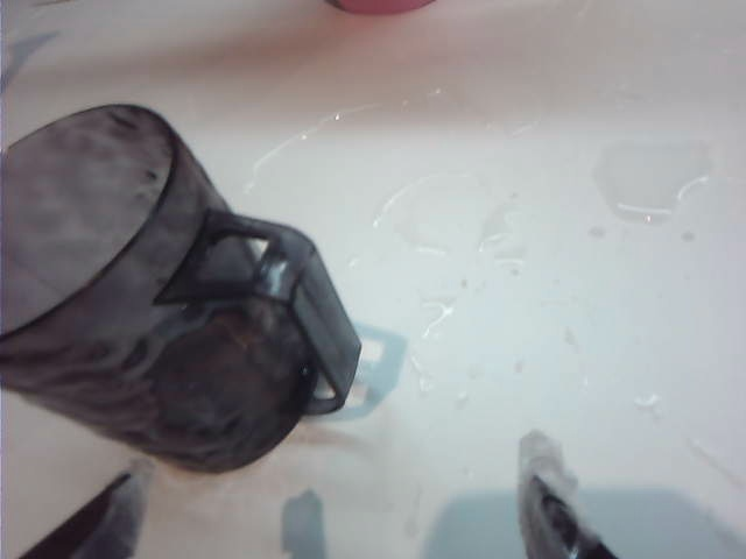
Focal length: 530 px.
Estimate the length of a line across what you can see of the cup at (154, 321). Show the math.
True span ≈ 7.7 cm
Edges: (103, 434), (216, 188)
Span in pixels = √((216 - 103)² + (434 - 188)²) = 271 px
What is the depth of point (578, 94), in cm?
23.9
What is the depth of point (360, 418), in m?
0.181
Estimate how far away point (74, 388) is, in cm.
13.0
